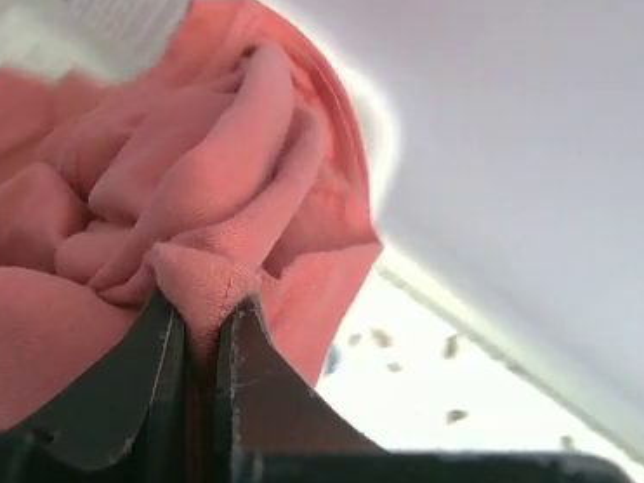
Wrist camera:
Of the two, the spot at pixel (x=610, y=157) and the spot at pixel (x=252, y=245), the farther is the spot at pixel (x=610, y=157).
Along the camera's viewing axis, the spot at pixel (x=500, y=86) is 33.8 cm out.
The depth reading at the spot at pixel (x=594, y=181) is 37.2 cm.
